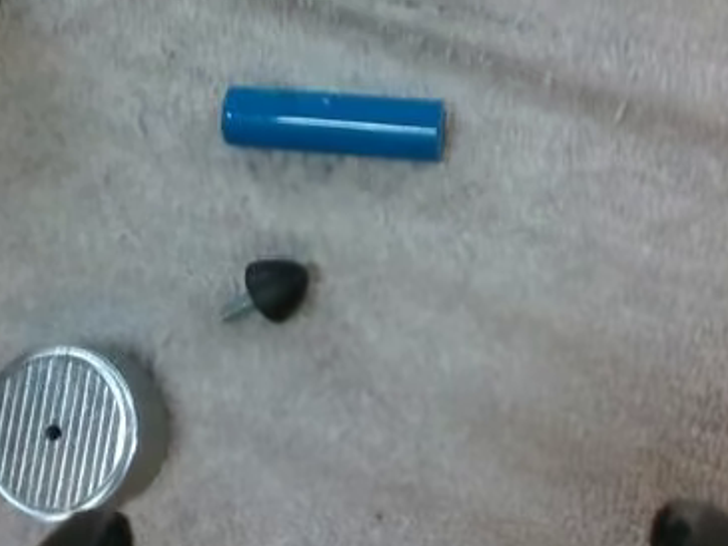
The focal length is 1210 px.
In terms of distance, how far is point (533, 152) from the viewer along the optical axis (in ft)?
1.163

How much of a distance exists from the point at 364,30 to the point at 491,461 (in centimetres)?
13.3

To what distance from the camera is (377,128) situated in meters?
0.348

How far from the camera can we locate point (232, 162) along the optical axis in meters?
0.369

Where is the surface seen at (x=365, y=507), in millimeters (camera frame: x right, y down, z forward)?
(1, 68, 355)

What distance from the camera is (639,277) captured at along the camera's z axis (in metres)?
0.347

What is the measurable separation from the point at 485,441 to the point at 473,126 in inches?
3.62

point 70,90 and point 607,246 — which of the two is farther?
point 70,90

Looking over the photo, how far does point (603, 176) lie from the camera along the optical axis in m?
0.351

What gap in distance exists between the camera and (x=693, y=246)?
13.60 inches

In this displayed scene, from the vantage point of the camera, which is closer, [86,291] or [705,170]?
[705,170]

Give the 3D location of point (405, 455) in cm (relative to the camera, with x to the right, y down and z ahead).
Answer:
(1.2, 5.3, 35.4)

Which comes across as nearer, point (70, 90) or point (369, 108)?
point (369, 108)

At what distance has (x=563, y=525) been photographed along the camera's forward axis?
0.346 m

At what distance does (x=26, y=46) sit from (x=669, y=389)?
22.2 cm

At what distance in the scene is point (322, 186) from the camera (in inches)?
14.32

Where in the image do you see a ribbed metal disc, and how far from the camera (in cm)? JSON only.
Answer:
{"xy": [56, 433], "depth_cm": 34.3}

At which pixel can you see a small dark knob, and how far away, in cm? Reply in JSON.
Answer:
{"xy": [268, 285], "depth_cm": 34.9}

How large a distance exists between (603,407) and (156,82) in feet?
0.544
